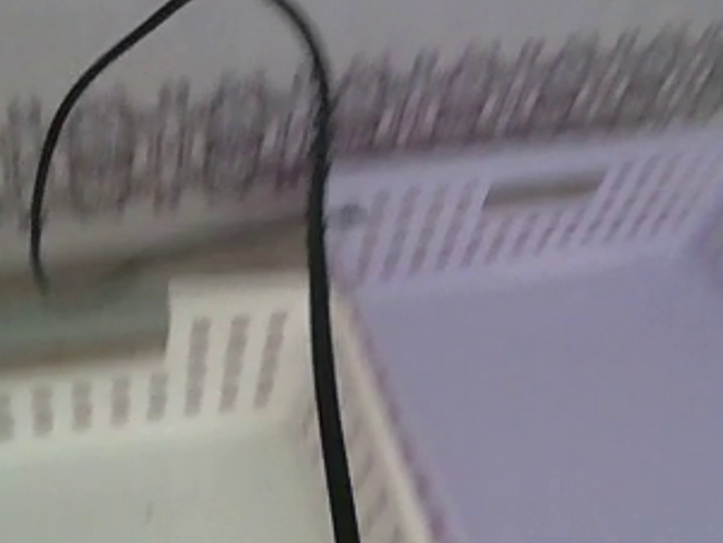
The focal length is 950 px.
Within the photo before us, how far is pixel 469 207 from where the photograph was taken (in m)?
0.441

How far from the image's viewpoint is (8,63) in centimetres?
34.4

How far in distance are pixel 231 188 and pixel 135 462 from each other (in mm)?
135

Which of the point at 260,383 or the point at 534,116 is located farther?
the point at 534,116

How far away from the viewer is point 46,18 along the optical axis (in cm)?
33.6

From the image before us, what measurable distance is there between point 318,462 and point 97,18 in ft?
0.627

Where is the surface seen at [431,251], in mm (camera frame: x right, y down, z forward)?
(33, -10, 453)

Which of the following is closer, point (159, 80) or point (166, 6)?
point (166, 6)

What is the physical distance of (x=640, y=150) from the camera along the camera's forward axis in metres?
0.458

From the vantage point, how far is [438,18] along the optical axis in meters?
0.417

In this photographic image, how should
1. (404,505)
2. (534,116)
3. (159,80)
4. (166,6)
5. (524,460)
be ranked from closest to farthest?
(404,505)
(166,6)
(159,80)
(524,460)
(534,116)

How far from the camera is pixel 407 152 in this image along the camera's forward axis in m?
0.478

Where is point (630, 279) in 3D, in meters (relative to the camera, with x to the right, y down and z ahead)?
(0.145, 0.005, 0.512)

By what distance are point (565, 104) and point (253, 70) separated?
187 millimetres

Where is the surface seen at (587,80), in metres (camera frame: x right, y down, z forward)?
(0.118, -0.100, 0.496)

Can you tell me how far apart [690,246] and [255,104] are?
0.871 feet

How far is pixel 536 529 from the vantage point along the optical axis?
15.94 inches

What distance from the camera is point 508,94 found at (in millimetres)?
478

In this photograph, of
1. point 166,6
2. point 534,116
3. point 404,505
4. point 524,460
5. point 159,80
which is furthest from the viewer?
point 534,116

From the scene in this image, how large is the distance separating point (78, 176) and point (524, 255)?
0.732 feet

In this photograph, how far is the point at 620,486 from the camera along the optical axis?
42.9 cm

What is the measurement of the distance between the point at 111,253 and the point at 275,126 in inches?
3.88
